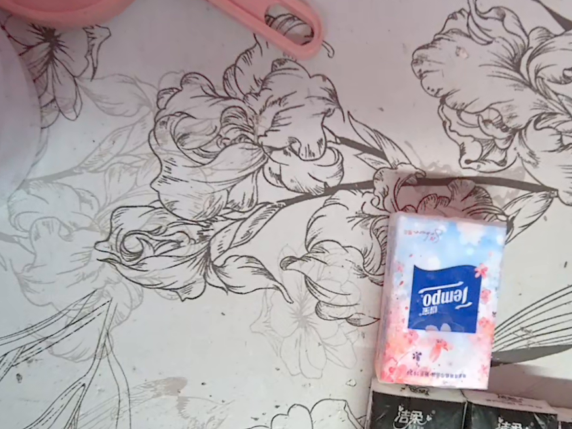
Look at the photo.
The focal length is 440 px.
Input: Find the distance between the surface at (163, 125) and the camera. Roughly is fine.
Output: roughly 23 cm
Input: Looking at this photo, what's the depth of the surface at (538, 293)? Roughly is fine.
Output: roughly 21 cm
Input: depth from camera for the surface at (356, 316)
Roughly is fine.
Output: roughly 22 cm
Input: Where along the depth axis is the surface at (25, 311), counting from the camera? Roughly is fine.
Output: roughly 23 cm
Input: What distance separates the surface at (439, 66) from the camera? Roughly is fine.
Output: roughly 22 cm
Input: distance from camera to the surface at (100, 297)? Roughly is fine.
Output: roughly 23 cm
